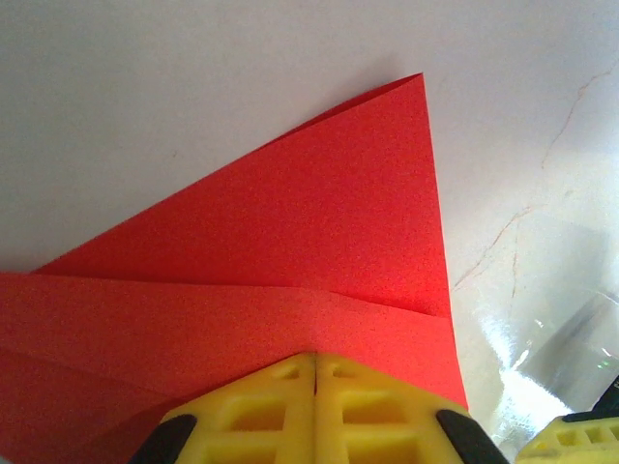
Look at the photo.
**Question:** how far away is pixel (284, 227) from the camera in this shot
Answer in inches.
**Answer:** Its depth is about 3.0 inches.

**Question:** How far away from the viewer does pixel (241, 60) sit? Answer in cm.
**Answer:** I'd estimate 6.2 centimeters.

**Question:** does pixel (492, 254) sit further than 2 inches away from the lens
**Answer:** Yes.

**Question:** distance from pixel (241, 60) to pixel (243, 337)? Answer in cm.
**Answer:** Approximately 5.1 centimeters.

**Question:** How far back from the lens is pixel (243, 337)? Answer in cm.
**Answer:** It's 7.5 centimeters away.

